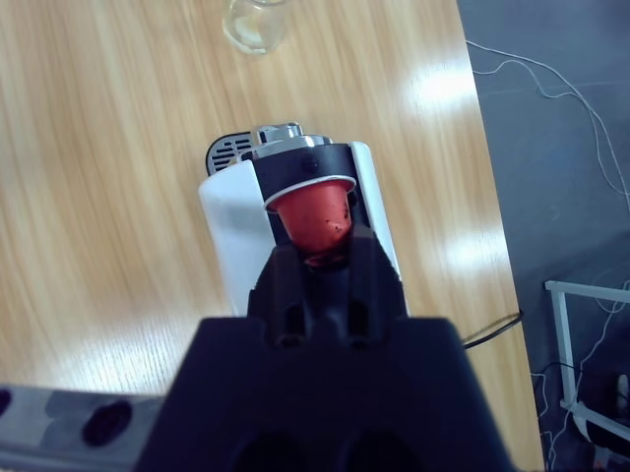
Ranking pixel (441, 24) and pixel (576, 265) by depth, the farther comes out as pixel (576, 265).
The distance between the camera and pixel (510, 65) comes out to 1.44 m.
In the real scene, pixel (567, 271) and pixel (510, 65) are separated by 1.14 m, point to point.
The 3D distance between pixel (441, 24) and pixel (576, 265) comes to 1.81 m.
The estimated depth of pixel (81, 205) from the camera is 0.28 m.
